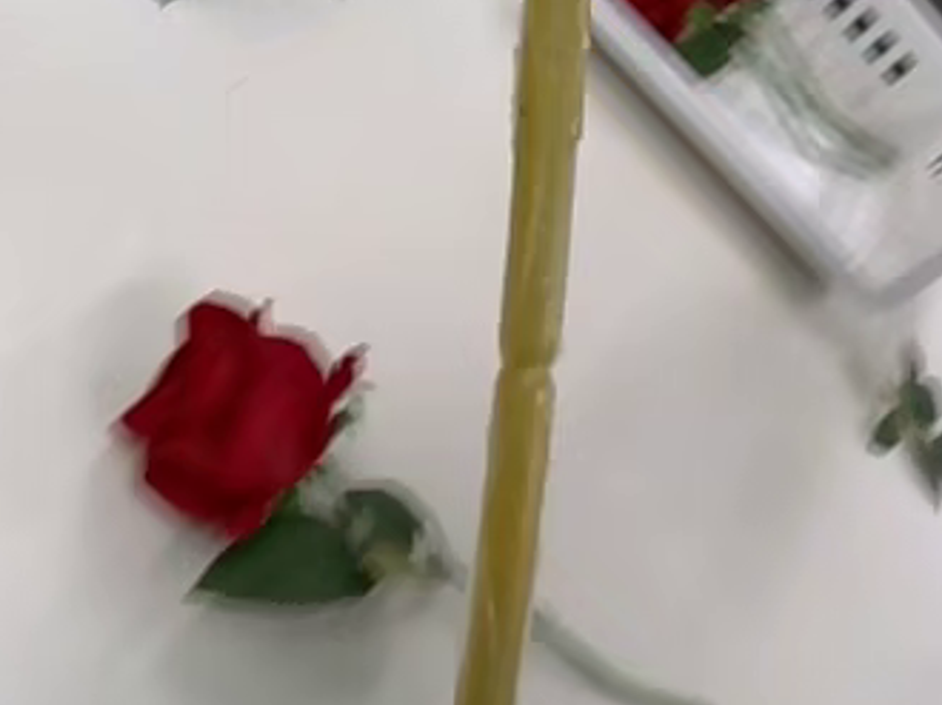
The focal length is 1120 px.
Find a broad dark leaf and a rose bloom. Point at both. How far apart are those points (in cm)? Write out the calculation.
Broad dark leaf: pixel (292, 558), depth ≈ 40.2 cm
Rose bloom: pixel (229, 418), depth ≈ 38.1 cm
Difference across the image ≈ 5.2 cm
Depth difference = 40.2 - 38.1 = 2.1 cm
Total distance = sqrt(difference across the image^2 + depth difference^2) = sqrt(5.2^2 + 2.1^2) = 5.6 cm
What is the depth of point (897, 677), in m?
0.668
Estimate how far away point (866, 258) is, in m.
0.856
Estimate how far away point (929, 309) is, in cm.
93.8
